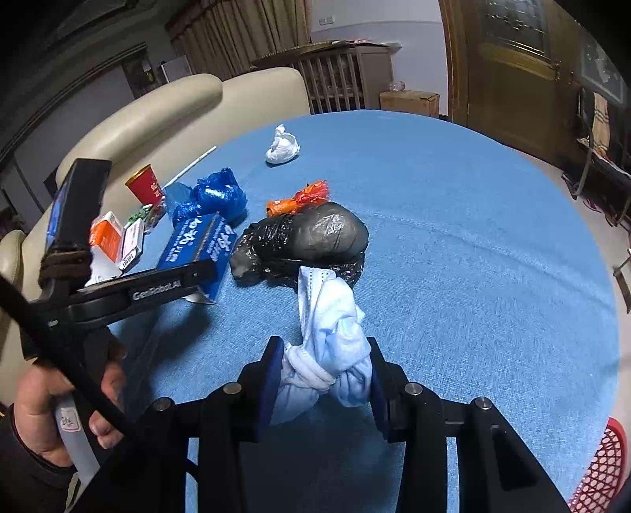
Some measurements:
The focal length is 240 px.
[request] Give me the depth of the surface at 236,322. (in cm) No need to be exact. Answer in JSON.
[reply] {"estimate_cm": 20}
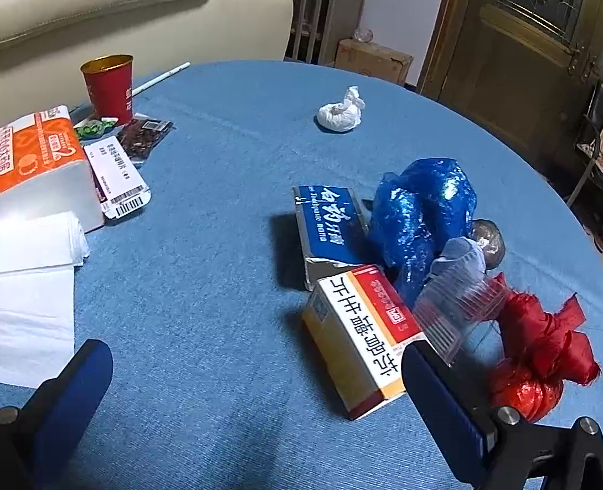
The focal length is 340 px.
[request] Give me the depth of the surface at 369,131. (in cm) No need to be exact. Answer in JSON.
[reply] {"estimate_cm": 47}
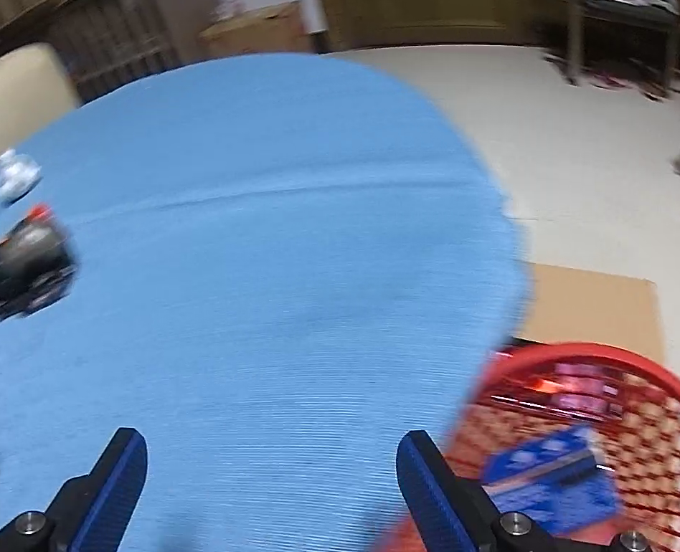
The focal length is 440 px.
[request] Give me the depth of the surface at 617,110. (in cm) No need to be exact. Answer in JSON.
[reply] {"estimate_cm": 156}
